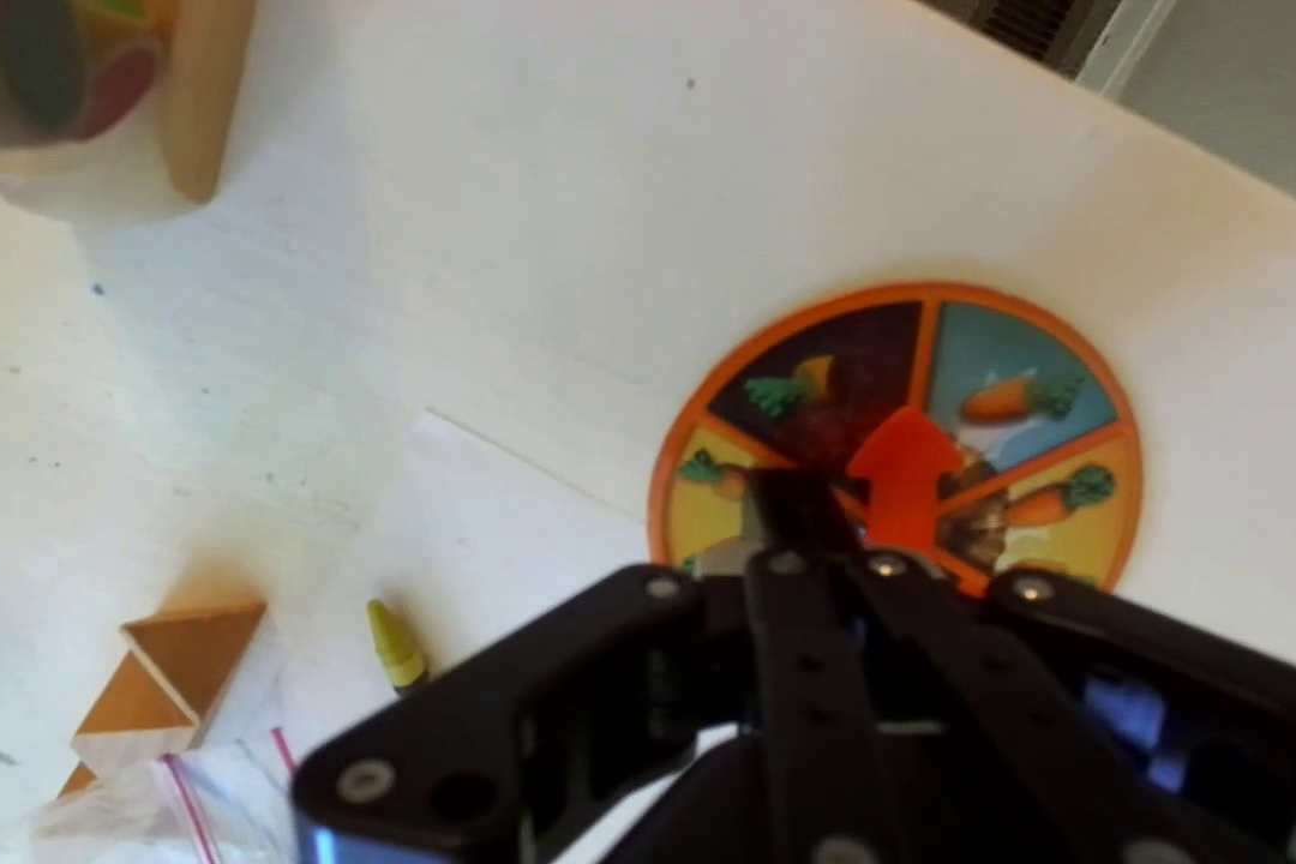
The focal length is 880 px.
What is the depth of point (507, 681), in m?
0.10
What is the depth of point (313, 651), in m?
0.19
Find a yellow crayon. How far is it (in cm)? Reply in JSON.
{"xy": [399, 652], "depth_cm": 18.0}
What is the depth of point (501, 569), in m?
0.18
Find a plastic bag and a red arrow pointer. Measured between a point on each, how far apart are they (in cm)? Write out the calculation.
Plastic bag: pixel (190, 808), depth ≈ 15.8 cm
Red arrow pointer: pixel (905, 454), depth ≈ 16.5 cm
Difference across the image ≈ 14.5 cm
Depth difference = 16.5 - 15.8 = 0.7 cm
Distance = √(difference across the image² + depth difference²) = √(14.5² + 0.7²) = 14.5 cm
